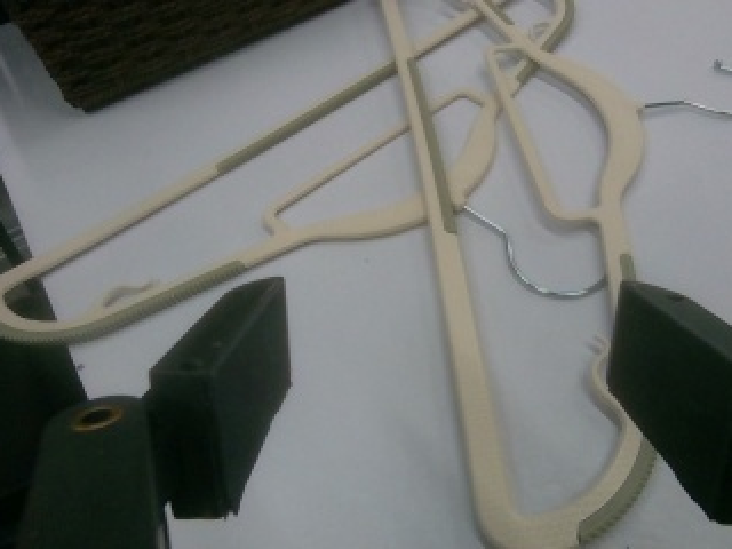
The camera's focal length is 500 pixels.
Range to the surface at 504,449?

Roughly 17.8 centimeters

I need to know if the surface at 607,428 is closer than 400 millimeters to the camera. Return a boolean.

True

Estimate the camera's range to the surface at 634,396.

Roughly 8.8 centimeters

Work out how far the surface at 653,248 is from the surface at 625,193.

Roughly 3.6 centimeters

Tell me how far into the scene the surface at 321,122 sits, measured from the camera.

Roughly 31.3 centimeters

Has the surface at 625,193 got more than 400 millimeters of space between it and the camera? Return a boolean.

False

